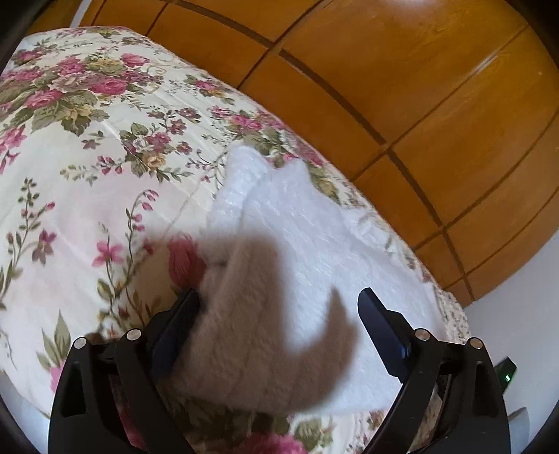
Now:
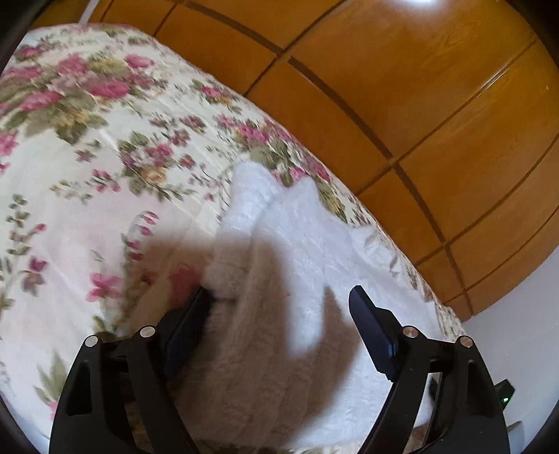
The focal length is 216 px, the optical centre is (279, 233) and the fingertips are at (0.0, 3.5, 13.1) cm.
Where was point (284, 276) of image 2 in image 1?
[274, 242]
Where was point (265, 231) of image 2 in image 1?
[254, 203]
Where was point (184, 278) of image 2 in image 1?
[182, 246]
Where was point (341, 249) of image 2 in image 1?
[332, 225]
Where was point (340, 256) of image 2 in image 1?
[330, 230]
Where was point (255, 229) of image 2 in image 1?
[246, 202]
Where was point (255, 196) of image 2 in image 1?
[247, 175]
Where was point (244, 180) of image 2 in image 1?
[237, 161]
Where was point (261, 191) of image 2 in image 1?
[253, 171]
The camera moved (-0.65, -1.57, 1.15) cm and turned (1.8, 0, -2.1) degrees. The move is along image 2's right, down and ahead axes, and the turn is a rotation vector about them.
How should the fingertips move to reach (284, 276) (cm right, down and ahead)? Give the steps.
In image 1: (274, 242)
Lens distortion: small
Corrected for the turn = (274, 242) rotated by (-1.8, 0, 2.1) degrees = (274, 249)
Shift in y = 249 - 276 = -27 px
Pixels from centre = 249 - 233 = 16 px
Depth = (focal length * move down - pixels from centre * move ahead) / shift = (216 * (-1.57) - 16 * 1.15) / (-27) = (-339.12 - 18.4) / (-27) = -357.52 / (-27) = 13.2 cm
Right of the camera = (x - centre x) * depth / focal length = (284 - 279) * 13.2 / 216 = 0.3 cm
Down from the camera = (y - centre y) * depth / focal length = (276 - 233) * 13.2 / 216 = 2.6 cm
Offset = (right, down, depth) - fingertips = (0.3, 2.6, 13.2) - (0.0, 3.5, 13.1) = (0.3, -0.9, 0.1) cm
Between the fingers? yes
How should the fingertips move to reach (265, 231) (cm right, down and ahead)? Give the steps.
In image 1: (254, 203)
Lens distortion: small
Corrected for the turn = (254, 203) rotated by (-1.8, 0, 2.1) degrees = (255, 209)
Shift in y = 209 - 231 = -22 px
Pixels from centre = 209 - 233 = -24 px
Depth = (focal length * move down - pixels from centre * move ahead) / shift = (216 * (-1.57) - (-24) * 1.15) / (-22) = (-339.12 - (-27.6)) / (-22) = -311.52 / (-22) = 14.2 cm
Right of the camera = (x - centre x) * depth / focal length = (265 - 279) * 14.2 / 216 = -0.9 cm
Down from the camera = (y - centre y) * depth / focal length = (231 - 233) * 14.2 / 216 = -0.1 cm
Offset = (right, down, depth) - fingertips = (-0.9, -0.1, 14.2) - (0.0, 3.5, 13.1) = (-0.9, -3.6, 1.1) cm
Between the fingers? no
